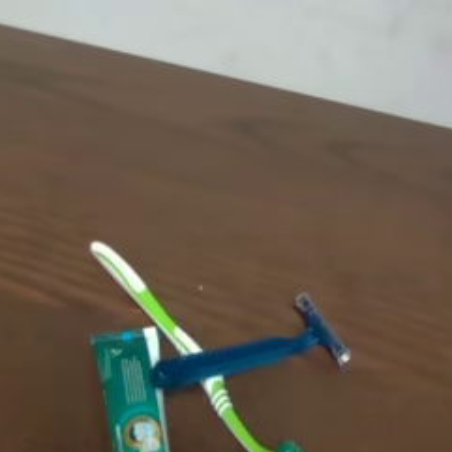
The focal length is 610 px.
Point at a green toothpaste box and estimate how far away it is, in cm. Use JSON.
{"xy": [126, 349], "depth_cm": 29.4}
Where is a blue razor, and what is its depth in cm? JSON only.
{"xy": [184, 370], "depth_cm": 28.6}
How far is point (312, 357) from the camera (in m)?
0.327
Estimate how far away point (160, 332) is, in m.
0.317
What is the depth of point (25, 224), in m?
0.375
